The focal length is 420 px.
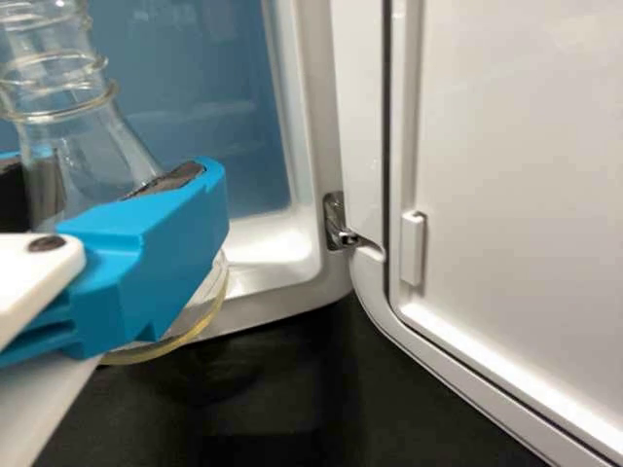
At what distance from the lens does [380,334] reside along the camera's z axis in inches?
8.92

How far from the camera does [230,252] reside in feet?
0.870

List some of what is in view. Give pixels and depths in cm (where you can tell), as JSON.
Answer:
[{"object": "open door", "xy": [505, 194], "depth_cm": 13.7}, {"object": "small metal catch", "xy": [342, 233], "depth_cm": 20.6}, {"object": "flask", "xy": [67, 107]}]

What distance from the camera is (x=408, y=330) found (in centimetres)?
19.9

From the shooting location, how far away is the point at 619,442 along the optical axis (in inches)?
5.26

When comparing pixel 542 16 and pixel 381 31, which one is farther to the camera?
pixel 381 31

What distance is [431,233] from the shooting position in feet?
0.555

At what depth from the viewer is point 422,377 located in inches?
8.00

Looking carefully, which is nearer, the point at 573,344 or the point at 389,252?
the point at 573,344

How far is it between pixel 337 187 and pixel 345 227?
0.020 metres

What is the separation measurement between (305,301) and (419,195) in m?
0.100

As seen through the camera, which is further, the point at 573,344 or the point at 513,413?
the point at 513,413

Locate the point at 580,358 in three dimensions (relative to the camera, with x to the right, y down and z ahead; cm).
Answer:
(8.8, 4.0, 13.8)

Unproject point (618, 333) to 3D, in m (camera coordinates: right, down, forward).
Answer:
(0.091, 0.029, 0.125)

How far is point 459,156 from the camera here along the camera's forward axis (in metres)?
0.145

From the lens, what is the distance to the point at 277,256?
0.256 m

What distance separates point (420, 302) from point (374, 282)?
0.081 feet

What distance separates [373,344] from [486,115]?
132 millimetres
